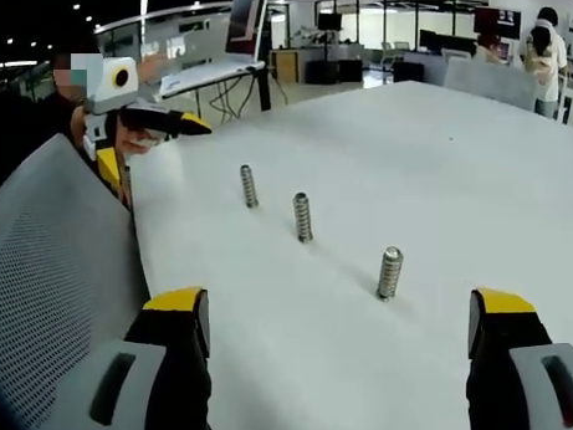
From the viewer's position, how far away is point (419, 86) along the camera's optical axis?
97.9 cm

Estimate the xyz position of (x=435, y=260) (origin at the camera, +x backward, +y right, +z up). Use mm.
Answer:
(-239, 151, -52)

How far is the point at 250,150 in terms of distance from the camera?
519 millimetres

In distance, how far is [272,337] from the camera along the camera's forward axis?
20.5 cm

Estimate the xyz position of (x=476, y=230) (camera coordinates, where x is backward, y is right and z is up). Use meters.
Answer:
(-0.257, 0.225, -0.027)

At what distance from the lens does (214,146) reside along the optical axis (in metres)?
0.568

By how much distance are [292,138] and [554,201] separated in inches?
20.93

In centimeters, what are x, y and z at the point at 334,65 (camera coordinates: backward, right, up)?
(-457.1, 89.7, 297.5)

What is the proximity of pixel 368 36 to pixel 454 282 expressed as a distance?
20.123 ft

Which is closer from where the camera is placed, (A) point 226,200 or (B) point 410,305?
(B) point 410,305

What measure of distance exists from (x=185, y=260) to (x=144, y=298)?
0.073m

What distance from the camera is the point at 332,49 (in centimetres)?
455.7

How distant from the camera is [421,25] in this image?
12.455ft

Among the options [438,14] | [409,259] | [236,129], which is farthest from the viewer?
[438,14]

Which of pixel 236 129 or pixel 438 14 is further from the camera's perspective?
pixel 438 14

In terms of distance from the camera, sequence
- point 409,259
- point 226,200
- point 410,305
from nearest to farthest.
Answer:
1. point 410,305
2. point 409,259
3. point 226,200

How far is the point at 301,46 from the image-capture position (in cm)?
483.8

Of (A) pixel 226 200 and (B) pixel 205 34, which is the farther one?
(B) pixel 205 34

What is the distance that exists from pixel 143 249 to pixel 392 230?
31.3cm

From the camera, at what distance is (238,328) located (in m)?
0.214

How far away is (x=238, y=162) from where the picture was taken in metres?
0.484

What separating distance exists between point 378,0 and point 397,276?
6309 millimetres

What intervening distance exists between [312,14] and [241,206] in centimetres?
624.3
